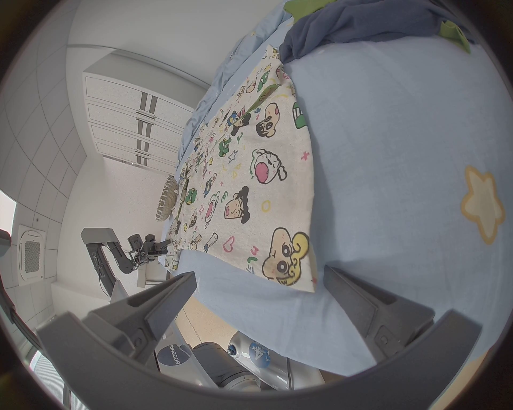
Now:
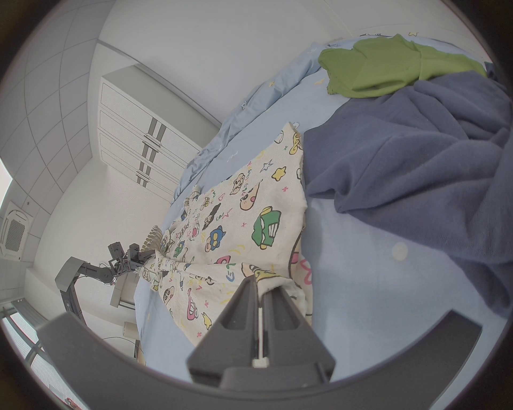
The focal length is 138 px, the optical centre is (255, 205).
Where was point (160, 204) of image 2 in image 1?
[164, 179]
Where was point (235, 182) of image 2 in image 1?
[238, 94]
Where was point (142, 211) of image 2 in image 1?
[148, 189]
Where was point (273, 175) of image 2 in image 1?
[264, 70]
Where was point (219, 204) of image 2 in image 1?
[228, 111]
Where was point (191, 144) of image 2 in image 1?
[184, 108]
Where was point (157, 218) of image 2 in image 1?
hidden
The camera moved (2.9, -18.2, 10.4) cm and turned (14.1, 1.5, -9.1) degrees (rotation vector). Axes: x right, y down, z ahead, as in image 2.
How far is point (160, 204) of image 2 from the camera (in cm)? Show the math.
Same point in image 1: (164, 179)
Lens distortion: too large to triangulate
Estimated depth ≈ 226.4 cm
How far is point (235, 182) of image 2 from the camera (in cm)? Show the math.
Same point in image 1: (238, 94)
Lens distortion: too large to triangulate
Estimated depth ≈ 29.2 cm
